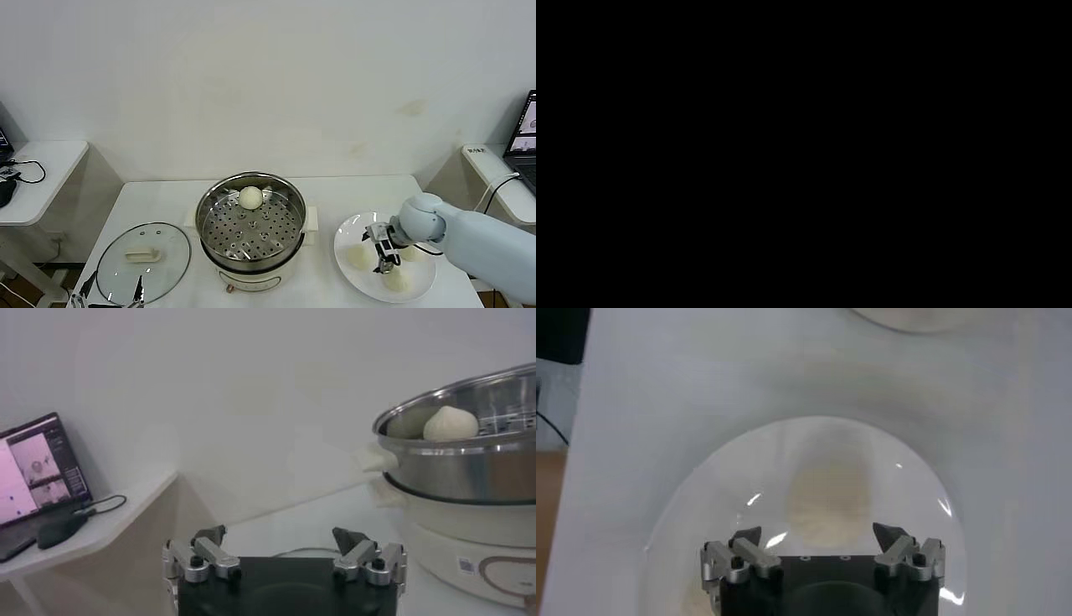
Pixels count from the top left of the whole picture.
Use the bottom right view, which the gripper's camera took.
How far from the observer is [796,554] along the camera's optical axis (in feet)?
0.859

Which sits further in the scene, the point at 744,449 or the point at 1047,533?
the point at 1047,533

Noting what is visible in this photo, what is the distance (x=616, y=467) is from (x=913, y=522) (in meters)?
0.282

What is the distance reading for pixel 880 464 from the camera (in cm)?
27.0

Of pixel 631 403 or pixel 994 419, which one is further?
pixel 994 419

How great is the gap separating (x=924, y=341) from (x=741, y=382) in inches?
8.00

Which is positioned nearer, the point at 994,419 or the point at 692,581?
the point at 692,581

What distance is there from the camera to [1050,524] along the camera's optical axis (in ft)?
1.119

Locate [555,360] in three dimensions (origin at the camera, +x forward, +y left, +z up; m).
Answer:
(0.637, 0.582, 0.248)

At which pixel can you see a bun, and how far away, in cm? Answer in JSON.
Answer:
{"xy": [828, 503], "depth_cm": 26.8}

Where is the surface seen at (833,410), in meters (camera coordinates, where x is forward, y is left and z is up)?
(0.275, -0.028, 0.056)

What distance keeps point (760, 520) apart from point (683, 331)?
0.182 m

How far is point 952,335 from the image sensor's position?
30.8 cm

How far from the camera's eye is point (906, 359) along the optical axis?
29.4 cm

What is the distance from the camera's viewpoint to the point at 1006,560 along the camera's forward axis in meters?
0.325

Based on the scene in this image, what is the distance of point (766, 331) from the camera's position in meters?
0.260

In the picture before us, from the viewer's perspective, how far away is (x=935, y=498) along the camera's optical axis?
0.281m

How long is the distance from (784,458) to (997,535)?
0.269m
